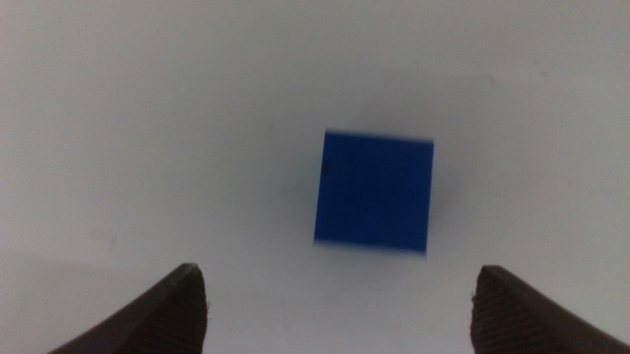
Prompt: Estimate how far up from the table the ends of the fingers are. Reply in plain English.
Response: The tool tip's height over the table is 12.7 centimetres.

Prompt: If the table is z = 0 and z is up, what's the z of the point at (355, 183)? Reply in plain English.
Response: Measured up from the table, the point at (355, 183) is at 5.2 centimetres.

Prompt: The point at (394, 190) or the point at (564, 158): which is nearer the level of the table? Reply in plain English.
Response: The one that's lower is the point at (564, 158).

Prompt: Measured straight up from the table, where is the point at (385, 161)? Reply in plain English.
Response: The point at (385, 161) is 5.1 centimetres above the table.

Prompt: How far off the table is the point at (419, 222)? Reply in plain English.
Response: The point at (419, 222) is 5.1 centimetres above the table.

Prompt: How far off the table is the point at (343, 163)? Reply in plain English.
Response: Relative to the table, the height of the point at (343, 163) is 5.2 centimetres.

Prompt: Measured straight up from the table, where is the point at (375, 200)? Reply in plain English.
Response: Relative to the table, the height of the point at (375, 200) is 5.1 centimetres.

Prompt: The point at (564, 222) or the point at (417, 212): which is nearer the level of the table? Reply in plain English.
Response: The one that's lower is the point at (564, 222).

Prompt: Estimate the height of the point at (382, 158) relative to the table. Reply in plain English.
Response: Relative to the table, the height of the point at (382, 158) is 5.1 centimetres.

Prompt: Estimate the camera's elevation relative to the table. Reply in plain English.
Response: The camera is 25.0 centimetres above the table.

